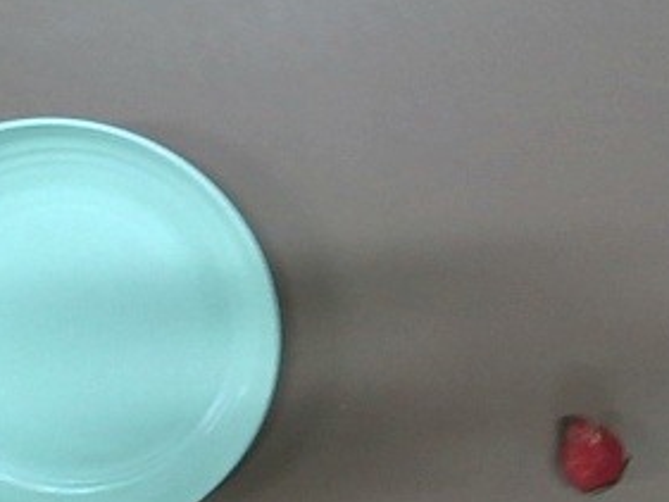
depth from camera for point (117, 488)
Answer:
0.430 metres
depth from camera for point (134, 241)
Answer:
0.419 metres
How far away does point (627, 27) sit from the point where this was shot?
Answer:
0.420 metres
How far off is point (577, 286) from whoever took this picture?
Answer:
0.439 metres
Point (594, 448) closer than 0.9 metres to the lens?
Answer:
yes
